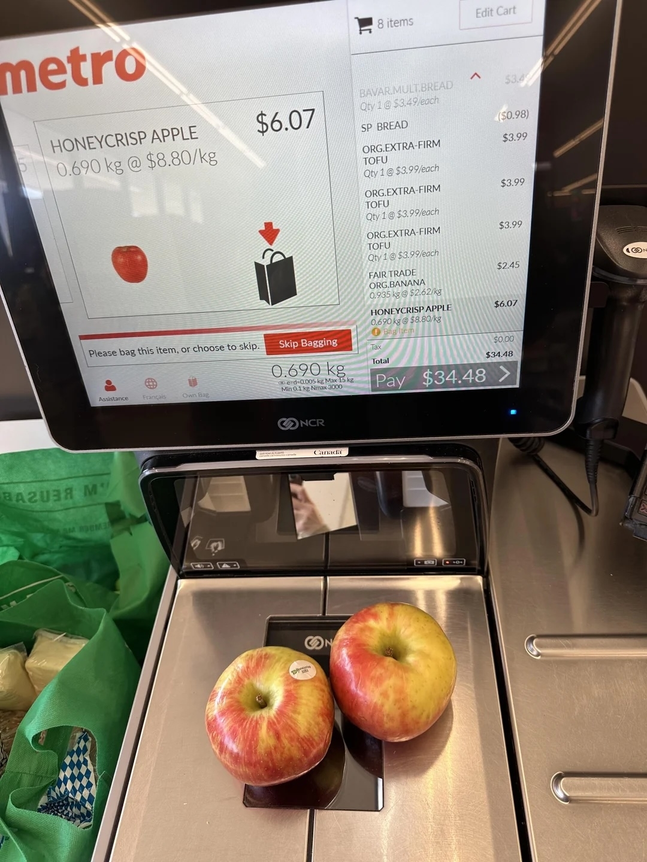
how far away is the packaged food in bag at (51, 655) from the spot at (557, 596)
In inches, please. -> 18.3 inches
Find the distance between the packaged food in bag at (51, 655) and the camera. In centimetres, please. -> 78.4 centimetres
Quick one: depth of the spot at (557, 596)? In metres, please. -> 0.724 metres
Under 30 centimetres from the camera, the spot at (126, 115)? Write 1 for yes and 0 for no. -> 0
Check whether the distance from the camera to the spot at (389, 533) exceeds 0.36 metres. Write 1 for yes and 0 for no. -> 1
